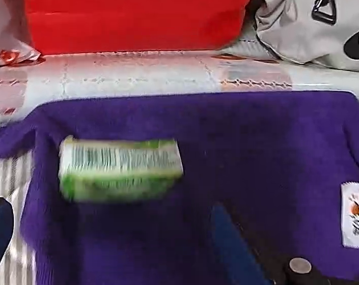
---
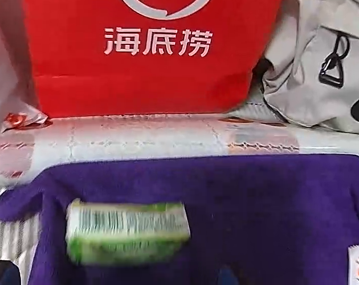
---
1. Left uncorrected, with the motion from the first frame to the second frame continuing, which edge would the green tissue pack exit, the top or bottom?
bottom
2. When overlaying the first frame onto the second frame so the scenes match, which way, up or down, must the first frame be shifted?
down
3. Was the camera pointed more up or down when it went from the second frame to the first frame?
down
